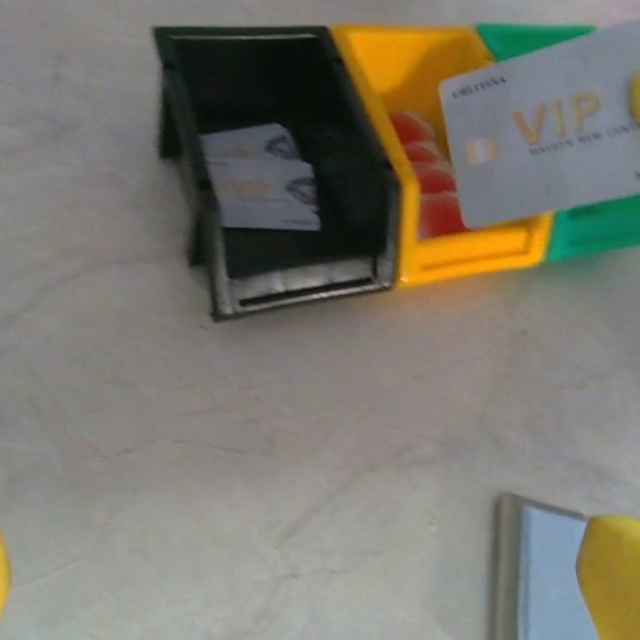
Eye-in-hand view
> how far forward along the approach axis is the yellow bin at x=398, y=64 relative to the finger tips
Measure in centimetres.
Looks like 40.4cm.
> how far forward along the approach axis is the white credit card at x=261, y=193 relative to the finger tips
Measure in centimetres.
Looks like 33.5cm.
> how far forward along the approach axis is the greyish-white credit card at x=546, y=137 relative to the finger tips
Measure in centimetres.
Looks like 13.8cm.
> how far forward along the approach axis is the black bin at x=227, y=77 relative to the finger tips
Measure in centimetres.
Looks like 35.8cm.
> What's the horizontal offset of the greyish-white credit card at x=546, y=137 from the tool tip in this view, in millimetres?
Approximately 89mm to the right.
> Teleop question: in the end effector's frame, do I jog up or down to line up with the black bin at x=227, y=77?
In the gripper's frame, the vertical direction toward the black bin at x=227, y=77 is up.
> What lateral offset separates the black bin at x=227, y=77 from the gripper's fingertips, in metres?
For the black bin at x=227, y=77: 0.041m to the left.
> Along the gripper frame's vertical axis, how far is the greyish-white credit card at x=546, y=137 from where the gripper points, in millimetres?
For the arm to point straight at the greyish-white credit card at x=546, y=137, its up/down shift in the gripper frame is 48mm up.
